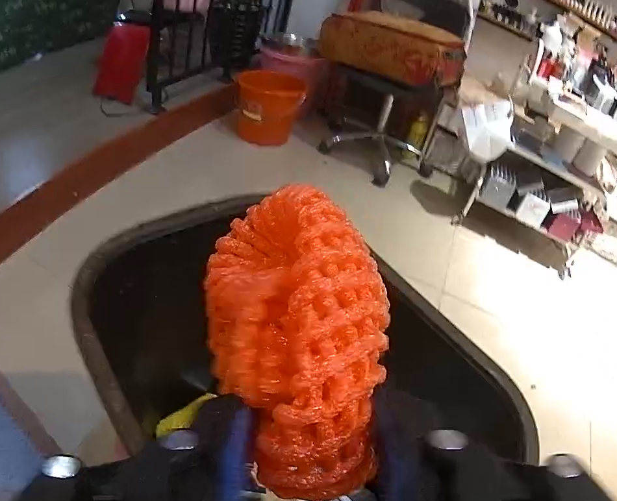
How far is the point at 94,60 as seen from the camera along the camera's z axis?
179.1 centimetres

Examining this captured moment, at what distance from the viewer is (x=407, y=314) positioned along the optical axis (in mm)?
271

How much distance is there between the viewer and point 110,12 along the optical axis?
212.6cm

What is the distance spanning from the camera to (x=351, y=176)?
5.185 feet

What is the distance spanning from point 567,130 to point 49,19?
2.754m

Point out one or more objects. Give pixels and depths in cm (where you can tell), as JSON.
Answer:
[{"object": "orange foam net", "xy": [297, 329]}, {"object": "open dark trash bin", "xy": [469, 361], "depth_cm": 23.7}]

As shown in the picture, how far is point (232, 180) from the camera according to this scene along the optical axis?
1395 millimetres

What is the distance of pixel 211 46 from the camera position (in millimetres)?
1657

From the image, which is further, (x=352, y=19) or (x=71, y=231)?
(x=352, y=19)

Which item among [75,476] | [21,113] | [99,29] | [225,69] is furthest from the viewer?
[99,29]

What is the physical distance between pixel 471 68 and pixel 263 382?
2052 mm

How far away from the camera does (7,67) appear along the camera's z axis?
1613mm

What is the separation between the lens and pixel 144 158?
139.4 centimetres

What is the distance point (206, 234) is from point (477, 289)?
1.130 metres

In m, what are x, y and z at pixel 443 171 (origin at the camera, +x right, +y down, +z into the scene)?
(0.627, -0.373, 1.757)

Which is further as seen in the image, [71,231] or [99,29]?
[99,29]

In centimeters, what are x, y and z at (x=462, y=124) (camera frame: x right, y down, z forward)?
(53.6, -44.5, 128.2)

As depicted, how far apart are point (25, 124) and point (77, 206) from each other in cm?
50.3
